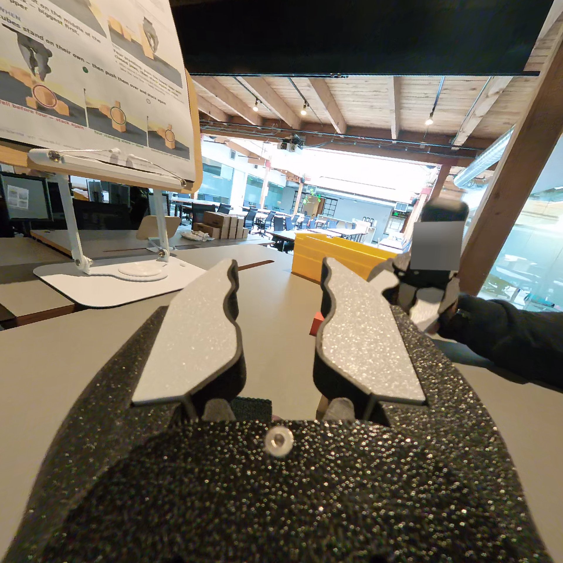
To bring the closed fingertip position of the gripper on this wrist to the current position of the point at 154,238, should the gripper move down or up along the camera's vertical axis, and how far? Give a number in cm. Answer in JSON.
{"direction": "up", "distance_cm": 34.4}

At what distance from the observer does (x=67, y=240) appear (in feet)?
5.393

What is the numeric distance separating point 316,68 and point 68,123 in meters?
2.633

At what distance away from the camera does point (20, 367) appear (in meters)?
0.189

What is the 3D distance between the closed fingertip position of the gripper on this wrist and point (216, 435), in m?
0.103

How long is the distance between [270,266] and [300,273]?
8.2 cm

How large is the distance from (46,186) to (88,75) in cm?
206.2

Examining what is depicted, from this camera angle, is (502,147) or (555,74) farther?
(502,147)

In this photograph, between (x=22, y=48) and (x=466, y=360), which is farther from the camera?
(x=466, y=360)

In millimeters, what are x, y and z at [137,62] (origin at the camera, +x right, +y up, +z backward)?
(-223, 341, -367)

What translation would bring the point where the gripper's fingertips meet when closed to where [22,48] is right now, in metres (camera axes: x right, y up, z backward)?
(-0.284, 0.245, -0.115)

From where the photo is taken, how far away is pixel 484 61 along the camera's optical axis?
5.041ft

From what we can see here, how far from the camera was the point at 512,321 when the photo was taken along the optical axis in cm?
34.3

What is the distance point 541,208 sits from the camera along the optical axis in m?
3.611

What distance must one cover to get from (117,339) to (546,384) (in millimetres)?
584

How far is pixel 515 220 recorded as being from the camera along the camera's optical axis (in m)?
1.415

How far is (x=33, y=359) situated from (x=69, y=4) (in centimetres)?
42.0

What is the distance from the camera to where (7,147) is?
0.854 feet

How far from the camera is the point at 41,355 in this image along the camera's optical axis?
0.204m

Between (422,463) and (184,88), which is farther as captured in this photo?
(184,88)

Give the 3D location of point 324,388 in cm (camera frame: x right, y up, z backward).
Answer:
(1.4, -3.5, -7.7)

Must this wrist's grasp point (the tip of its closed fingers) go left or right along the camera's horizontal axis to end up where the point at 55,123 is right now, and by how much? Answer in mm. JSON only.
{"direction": "left", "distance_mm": 277}

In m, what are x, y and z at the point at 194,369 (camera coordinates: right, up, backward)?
(-0.025, -0.026, -0.069)

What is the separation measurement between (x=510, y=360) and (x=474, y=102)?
5.214 meters

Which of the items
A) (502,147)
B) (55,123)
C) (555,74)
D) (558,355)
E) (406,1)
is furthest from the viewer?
(502,147)

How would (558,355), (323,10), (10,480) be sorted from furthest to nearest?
(323,10) > (558,355) > (10,480)

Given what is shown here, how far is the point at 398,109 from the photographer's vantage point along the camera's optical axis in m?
4.274
